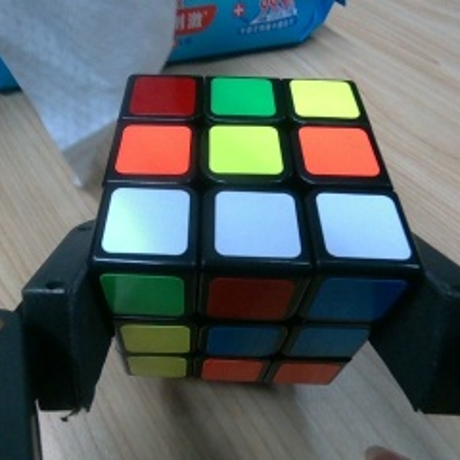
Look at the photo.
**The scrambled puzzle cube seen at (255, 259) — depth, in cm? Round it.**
approximately 7 cm

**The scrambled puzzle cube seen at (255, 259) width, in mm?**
approximately 52 mm

